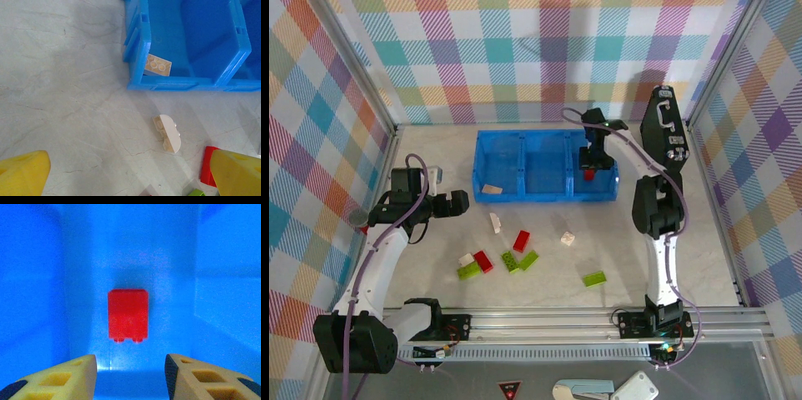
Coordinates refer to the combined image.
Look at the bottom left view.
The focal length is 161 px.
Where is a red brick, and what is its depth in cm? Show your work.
Pixel: (127, 315)
Edges: (108, 315), (148, 315)
Apparent size = 148 - 108 = 40 px
Real size ~ 3.3 cm
Distance from the camera = focal length * real size / apparent size = 161 * 3.3 / 40 = 13.3 cm
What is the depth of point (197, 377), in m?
0.071
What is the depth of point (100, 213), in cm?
14.0
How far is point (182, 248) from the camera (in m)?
0.143
